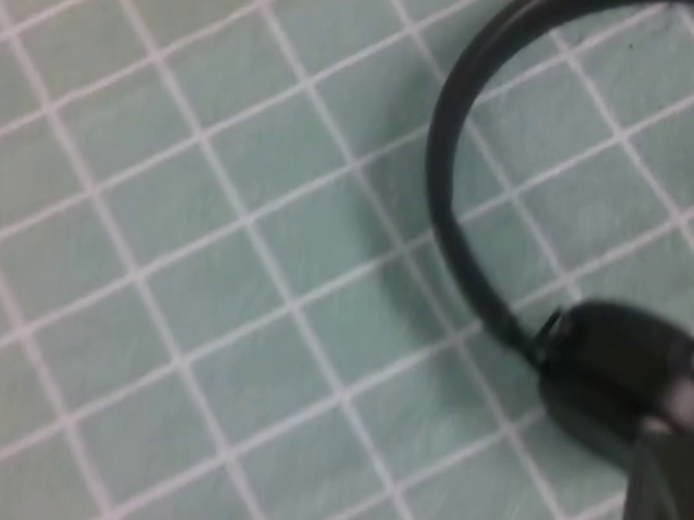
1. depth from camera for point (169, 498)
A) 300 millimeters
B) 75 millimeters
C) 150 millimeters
A) 300 millimeters
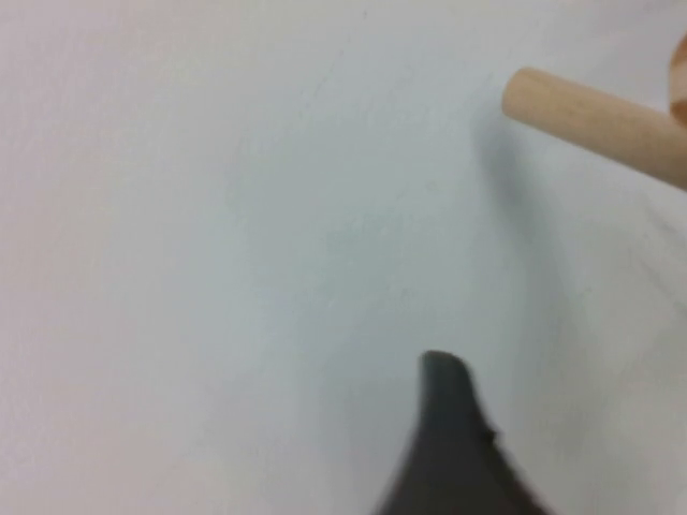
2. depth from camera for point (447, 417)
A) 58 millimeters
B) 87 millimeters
B) 87 millimeters
